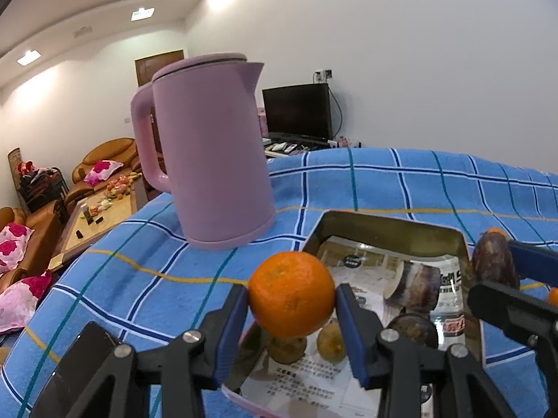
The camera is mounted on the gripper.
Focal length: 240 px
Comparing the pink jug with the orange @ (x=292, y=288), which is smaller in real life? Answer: orange
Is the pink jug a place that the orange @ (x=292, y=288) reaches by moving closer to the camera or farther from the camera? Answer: farther
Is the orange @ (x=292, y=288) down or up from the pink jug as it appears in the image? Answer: down
